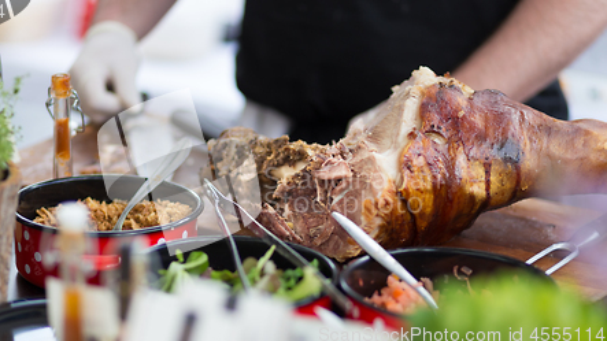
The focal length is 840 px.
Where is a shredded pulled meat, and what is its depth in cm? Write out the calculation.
Location: (115, 210)
Edges: (36, 217), (189, 212)
Size in pixels = √((189 - 36)² + (217 - 212)²) = 153 px
Physical size ≈ 19.0 cm
Depth = focal length · physical size / size in pixels = 840 · 19.0 / 153 = 104.3 cm
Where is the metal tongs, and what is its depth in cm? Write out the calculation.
Location: (274, 241)
Edges: (203, 185), (356, 311)
Size in pixels = √((356 - 203)² + (311 - 185)²) = 198 px
Physical size ≈ 21.1 cm
Depth = focal length · physical size / size in pixels = 840 · 21.1 / 198 = 89.5 cm
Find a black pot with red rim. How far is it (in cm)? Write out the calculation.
Location: (419, 267)
Edges: (343, 289), (540, 270)
Size in pixels = √((540 - 343)² + (289 - 270)²) = 198 px
Physical size ≈ 21.3 cm
Depth = focal length · physical size / size in pixels = 840 · 21.3 / 198 = 90.4 cm
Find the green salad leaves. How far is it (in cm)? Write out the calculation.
Location: (252, 270)
Edges: (160, 270), (321, 284)
Size in pixels = √((321 - 160)² + (284 - 270)²) = 162 px
Physical size ≈ 15.7 cm
Depth = focal length · physical size / size in pixels = 840 · 15.7 / 162 = 81.4 cm
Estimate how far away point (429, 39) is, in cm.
161.2
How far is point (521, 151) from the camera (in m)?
1.086
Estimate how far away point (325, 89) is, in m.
1.740
